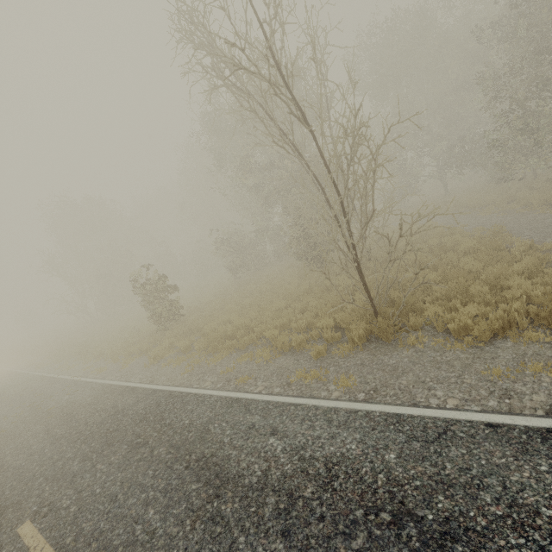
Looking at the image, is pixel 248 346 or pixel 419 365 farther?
pixel 248 346

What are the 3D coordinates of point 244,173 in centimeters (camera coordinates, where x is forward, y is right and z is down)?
(1709, -195, -633)

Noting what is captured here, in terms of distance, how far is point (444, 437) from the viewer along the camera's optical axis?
12.0 feet

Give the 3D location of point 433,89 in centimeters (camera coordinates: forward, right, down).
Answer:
(2291, 1306, -1550)

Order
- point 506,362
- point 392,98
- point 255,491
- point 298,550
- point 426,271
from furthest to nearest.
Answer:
1. point 392,98
2. point 426,271
3. point 506,362
4. point 255,491
5. point 298,550

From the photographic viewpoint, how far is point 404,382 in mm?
5152

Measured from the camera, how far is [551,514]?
2.54m

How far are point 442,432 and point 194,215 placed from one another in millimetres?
33687

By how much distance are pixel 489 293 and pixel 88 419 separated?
11.3m

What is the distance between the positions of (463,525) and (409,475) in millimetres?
676

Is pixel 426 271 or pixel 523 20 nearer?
pixel 426 271

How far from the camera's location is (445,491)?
303 cm

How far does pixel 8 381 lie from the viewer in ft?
55.4

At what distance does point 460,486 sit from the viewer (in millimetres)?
3020

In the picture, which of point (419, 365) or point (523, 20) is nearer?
point (419, 365)

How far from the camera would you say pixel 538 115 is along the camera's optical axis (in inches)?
516

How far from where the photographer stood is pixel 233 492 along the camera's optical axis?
3906 mm

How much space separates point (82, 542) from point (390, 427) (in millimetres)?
4774

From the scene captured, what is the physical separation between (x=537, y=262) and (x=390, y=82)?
70.1 feet

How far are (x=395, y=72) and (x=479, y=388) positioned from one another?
80.4 feet

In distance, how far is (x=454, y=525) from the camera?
2.70 metres

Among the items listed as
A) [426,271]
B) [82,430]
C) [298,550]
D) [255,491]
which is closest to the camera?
[298,550]
